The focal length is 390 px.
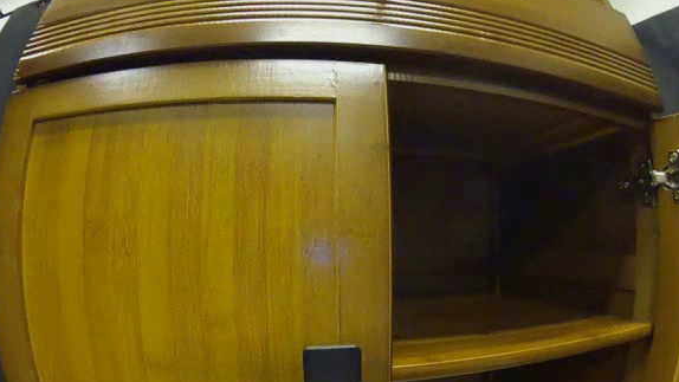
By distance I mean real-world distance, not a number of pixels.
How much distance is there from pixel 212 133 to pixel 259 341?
14.1 cm

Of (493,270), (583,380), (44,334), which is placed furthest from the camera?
(493,270)

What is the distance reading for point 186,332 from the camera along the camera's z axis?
193mm

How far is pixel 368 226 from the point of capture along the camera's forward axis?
217mm

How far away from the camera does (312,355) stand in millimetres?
176

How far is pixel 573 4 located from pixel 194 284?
0.419 m

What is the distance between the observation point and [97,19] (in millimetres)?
215

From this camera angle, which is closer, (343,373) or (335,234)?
(343,373)

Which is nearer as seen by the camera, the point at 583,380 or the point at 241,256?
the point at 241,256

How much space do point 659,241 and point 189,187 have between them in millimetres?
383

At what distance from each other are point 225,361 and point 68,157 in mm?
176

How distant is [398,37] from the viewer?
0.761 feet

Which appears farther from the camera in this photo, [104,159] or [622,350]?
[622,350]

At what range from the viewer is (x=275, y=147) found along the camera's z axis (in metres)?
0.217

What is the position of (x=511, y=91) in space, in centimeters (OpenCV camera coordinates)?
(12.7, -9.0, 25.8)

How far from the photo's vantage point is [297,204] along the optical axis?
21.4 centimetres

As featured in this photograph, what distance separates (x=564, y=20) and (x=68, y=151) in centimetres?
40.4

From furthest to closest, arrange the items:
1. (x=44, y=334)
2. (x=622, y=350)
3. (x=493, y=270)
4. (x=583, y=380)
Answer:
(x=493, y=270)
(x=583, y=380)
(x=622, y=350)
(x=44, y=334)

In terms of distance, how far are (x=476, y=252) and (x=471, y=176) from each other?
0.137m

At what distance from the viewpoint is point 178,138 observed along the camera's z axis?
0.210m

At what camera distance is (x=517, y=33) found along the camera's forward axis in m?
0.251

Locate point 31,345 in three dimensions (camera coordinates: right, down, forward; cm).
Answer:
(-20.9, 10.4, 16.9)

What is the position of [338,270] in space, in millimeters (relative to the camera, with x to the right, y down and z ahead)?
(0, 51, 211)
